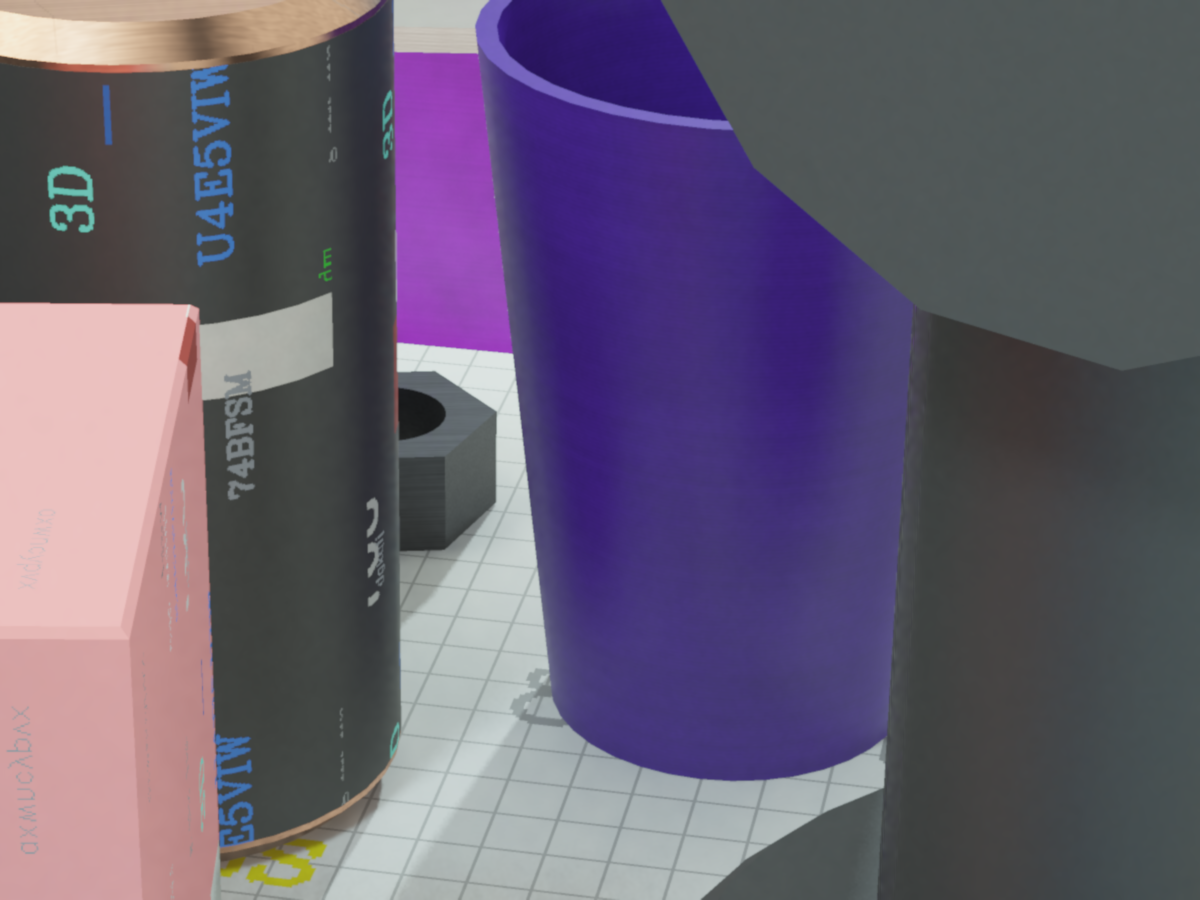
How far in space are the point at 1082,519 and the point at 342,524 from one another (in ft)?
0.513

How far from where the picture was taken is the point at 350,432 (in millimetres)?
466

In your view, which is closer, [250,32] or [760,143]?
[760,143]

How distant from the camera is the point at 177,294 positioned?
44.1cm

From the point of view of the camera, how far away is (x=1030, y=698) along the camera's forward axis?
34.7cm

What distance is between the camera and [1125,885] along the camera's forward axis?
34.8cm

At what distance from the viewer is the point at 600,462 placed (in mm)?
484

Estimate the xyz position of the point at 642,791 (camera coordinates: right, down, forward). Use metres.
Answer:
(0.006, 0.049, 0.502)

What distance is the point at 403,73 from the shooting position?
6.291 feet

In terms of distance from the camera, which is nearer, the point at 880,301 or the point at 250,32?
the point at 250,32

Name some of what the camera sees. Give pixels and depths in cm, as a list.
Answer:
- cup (690, 409): 47.2 cm

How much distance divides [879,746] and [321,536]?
9.6 cm

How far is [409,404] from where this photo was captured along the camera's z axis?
1.909 feet

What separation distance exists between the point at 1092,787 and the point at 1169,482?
0.117 feet

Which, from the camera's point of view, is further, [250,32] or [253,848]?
[253,848]

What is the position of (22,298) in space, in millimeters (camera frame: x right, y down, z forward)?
(-73, -19, 443)

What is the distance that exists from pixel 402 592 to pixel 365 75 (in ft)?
0.416

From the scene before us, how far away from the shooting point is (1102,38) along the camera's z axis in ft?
0.974
